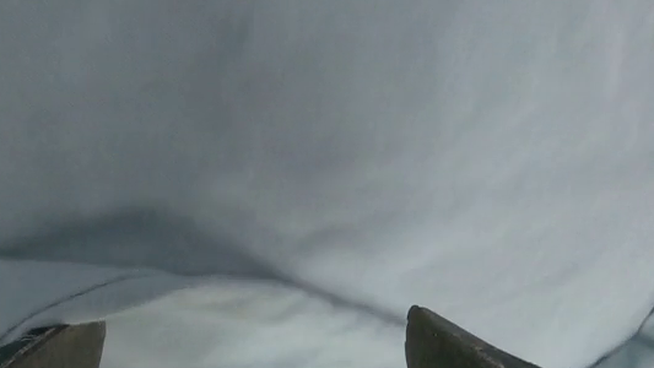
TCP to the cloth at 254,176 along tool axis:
3 cm
